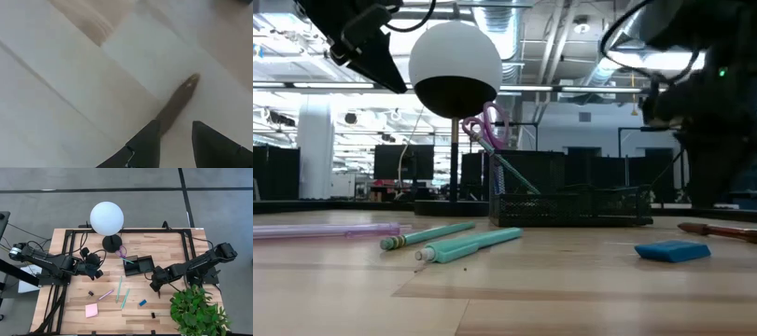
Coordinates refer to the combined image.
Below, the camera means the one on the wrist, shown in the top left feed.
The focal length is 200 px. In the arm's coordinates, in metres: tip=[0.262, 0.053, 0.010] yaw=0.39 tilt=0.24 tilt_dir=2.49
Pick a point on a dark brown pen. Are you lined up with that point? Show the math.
Dark brown pen: pixel (176, 103)
Going straight down, the gripper lands at: (177, 115)
Error right in the image: about -0.001 m
Error up in the image: about 0.008 m
Image right, in the arm's axes = (cos(yaw), sin(yaw)) = (cos(0.39), sin(0.39)) = (0.925, 0.380)
Image up, in the arm's axes = (-sin(yaw), cos(yaw)) = (-0.380, 0.925)
Move = error right * image right + error up * image up = -0.001 * (0.925, 0.380) + 0.008 * (-0.380, 0.925) = (-0.004, 0.007) m
Target = tip + move = (0.262, 0.053) + (-0.004, 0.007) = (0.258, 0.060) m
Length of the move = sqrt((-0.004)^2 + 0.007^2) = 0.008 m
Lined up (within 0.02 m)? 0.008 < 0.02, so yes
